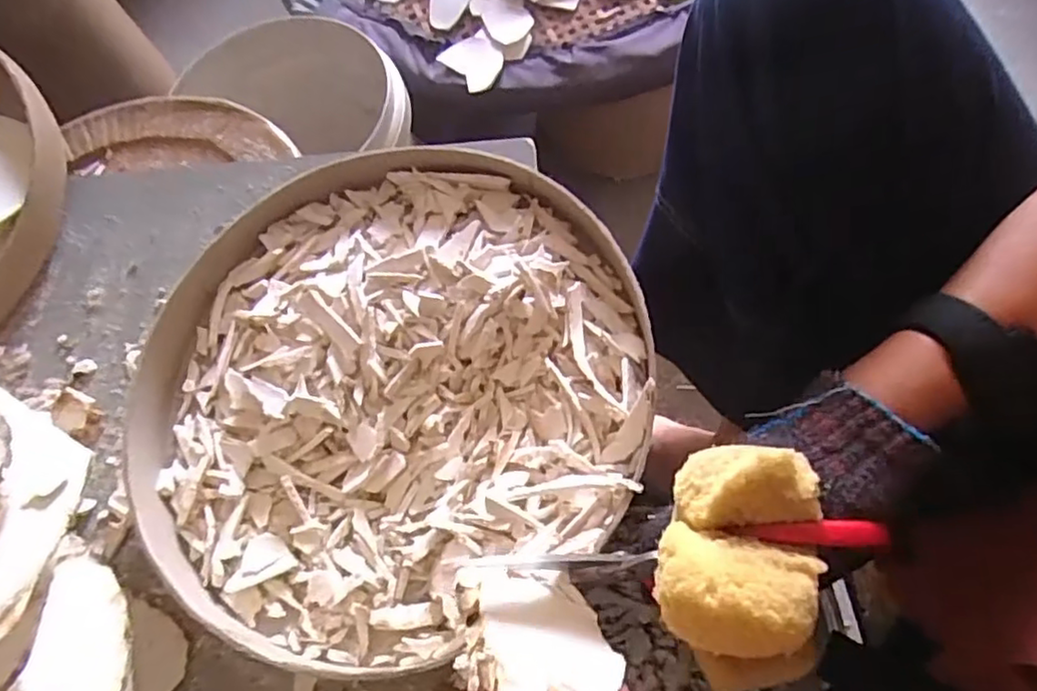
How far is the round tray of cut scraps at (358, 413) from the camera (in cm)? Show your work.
Edge pixels: (388, 149), (388, 677)
Real size ~ 31.7 cm
Apparent size = 677 - 149 = 528 px
Focal length ~ 640 px
Distance from the camera = focal length * real size / apparent size = 640 * 31.7 / 528 = 38.4 cm
